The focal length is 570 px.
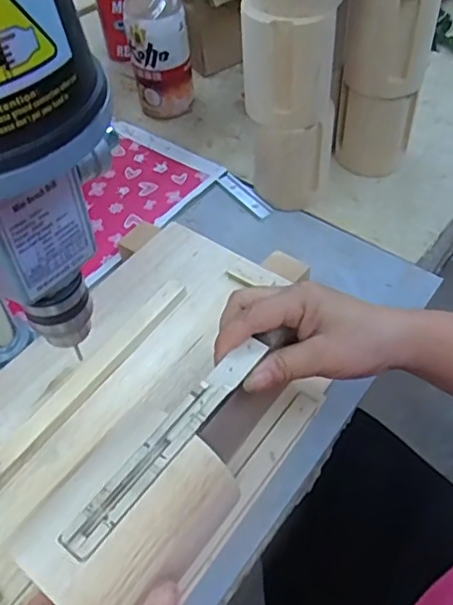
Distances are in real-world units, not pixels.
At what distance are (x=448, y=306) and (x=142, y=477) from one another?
3.707 ft

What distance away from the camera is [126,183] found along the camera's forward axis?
629mm

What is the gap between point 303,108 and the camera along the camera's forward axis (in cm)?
49.6

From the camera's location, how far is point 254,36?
0.454m

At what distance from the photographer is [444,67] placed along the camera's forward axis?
72.9cm

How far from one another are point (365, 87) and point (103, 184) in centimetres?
29.5

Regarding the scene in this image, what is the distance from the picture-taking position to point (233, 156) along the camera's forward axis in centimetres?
65.1

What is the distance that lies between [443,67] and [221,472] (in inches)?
25.35

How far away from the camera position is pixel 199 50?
0.726 meters

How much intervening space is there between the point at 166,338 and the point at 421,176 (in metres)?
0.337

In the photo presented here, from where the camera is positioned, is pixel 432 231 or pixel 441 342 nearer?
pixel 441 342

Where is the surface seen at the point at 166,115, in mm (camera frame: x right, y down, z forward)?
(-73, -229, 689)

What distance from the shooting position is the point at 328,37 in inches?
17.76

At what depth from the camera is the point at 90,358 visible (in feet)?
1.495

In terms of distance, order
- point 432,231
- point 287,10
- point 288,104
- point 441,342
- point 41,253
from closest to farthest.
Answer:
point 41,253 < point 441,342 < point 287,10 < point 288,104 < point 432,231

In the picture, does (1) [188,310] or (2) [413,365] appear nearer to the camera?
(2) [413,365]

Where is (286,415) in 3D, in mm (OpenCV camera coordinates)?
(41, 77, 397)

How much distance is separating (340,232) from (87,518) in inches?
14.70

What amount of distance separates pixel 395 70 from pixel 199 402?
1.224 feet

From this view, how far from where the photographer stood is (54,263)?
0.256 m

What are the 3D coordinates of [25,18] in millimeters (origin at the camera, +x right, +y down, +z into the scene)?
(-59, -83, 163)

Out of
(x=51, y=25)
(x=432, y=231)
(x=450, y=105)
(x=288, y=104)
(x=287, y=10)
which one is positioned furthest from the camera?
(x=450, y=105)

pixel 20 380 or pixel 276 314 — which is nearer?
pixel 276 314
